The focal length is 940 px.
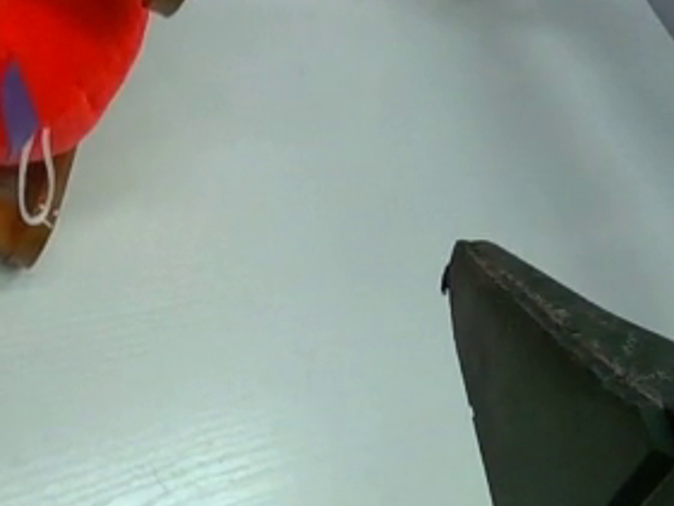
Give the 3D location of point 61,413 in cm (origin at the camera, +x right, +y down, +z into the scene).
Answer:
(-11.6, 6.7, 39.4)

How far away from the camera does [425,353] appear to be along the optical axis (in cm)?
53.2

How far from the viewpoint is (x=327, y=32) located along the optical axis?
0.625 meters

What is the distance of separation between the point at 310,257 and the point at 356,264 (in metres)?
0.030

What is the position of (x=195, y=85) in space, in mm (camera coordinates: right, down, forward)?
(-82, -97, 532)

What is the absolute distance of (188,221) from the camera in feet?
1.578

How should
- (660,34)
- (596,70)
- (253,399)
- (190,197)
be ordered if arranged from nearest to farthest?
(253,399) < (190,197) < (596,70) < (660,34)

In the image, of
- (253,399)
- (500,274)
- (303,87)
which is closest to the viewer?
(500,274)

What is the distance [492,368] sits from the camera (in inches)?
5.20

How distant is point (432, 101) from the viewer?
2.146ft

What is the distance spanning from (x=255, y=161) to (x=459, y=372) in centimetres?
16.3

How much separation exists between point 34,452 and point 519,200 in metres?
0.384

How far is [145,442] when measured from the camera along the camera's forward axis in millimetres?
411

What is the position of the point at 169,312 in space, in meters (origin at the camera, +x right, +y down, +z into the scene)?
(-0.081, 0.028, 0.448)

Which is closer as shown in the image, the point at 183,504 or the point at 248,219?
the point at 183,504

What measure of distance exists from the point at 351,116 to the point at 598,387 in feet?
1.678

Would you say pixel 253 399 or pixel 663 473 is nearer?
pixel 663 473

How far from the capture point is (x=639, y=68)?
85.3 centimetres

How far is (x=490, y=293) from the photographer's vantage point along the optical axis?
5.18 inches

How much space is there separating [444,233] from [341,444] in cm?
17.1

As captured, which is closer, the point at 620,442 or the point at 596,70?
the point at 620,442

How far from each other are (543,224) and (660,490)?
0.582m

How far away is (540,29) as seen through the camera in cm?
78.7
